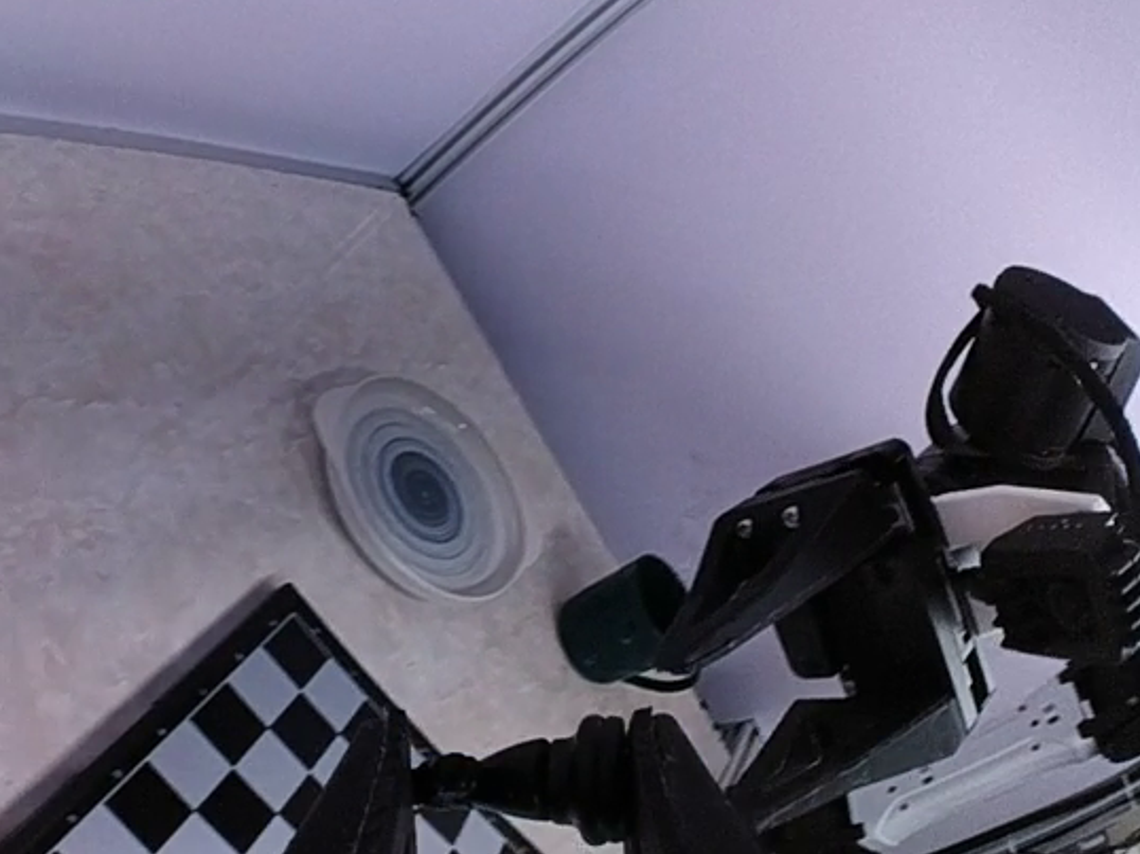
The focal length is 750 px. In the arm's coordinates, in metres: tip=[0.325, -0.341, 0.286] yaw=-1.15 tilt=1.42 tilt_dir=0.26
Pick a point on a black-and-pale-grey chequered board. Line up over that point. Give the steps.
Black-and-pale-grey chequered board: at (196, 802)
Where the gripper would land: (516, 750)
Error right in the picture ≈ 0.062 m, ignoring height (the point only appears left of the landing spot because of the viewpoint)
Error up in the picture ≈ 0.061 m, ignoring height (the point only appears below the landing spot because of the viewpoint)
Picture right, in the arm's axes = (cos(yaw), sin(yaw)) = (cos(-1.15), sin(-1.15)) = (0.408, -0.913)
Picture up, in the arm's axes = (-sin(yaw), cos(yaw)) = (0.913, 0.408)
Move = error right × picture right + error up × picture up = 0.062 × (0.408, -0.913) + 0.061 × (0.913, 0.408) = (0.081, -0.032) m
New position = tip + move = (0.325, -0.341) + (0.081, -0.032) = (0.406, -0.373) m
Distance to move = √(0.081² + (-0.032)²) = 0.087 m
Already lined up (within 0.02 m)? 0.087 ≥ 0.02, so no
